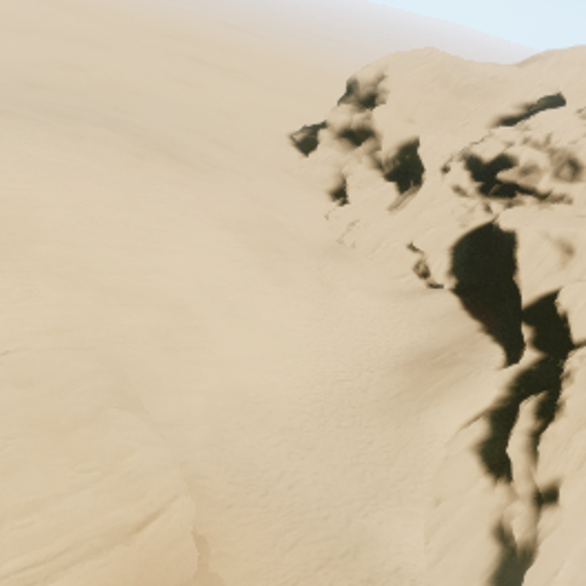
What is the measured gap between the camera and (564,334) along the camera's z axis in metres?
36.8

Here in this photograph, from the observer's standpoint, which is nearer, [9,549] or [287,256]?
[9,549]

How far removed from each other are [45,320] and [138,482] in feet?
38.3

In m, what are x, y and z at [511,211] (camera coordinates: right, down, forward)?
(15.84, -5.87, 49.30)

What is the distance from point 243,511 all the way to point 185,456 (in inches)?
125

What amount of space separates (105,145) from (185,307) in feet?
66.6

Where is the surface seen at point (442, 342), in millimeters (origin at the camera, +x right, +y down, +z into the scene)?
(9130, 2825, 42760)

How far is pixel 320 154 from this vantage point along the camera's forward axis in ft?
256

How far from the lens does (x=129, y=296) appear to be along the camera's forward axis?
119 ft

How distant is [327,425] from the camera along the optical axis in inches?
1365

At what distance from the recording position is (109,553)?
2213cm

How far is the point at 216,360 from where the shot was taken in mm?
35606

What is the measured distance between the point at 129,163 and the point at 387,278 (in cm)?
1971

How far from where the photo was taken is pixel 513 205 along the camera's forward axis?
51.9 m

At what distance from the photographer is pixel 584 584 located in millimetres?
24377

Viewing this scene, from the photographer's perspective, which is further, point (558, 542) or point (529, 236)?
point (529, 236)

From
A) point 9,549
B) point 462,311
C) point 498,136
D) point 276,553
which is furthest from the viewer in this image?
point 498,136

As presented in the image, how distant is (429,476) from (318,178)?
150ft

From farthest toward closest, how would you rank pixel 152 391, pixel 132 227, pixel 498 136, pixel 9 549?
1. pixel 498 136
2. pixel 132 227
3. pixel 152 391
4. pixel 9 549

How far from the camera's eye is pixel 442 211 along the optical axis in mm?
55997

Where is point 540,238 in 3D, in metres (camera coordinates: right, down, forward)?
(15.84, -3.47, 43.53)

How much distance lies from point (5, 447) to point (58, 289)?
12923 millimetres

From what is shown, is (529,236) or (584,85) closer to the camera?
(529,236)
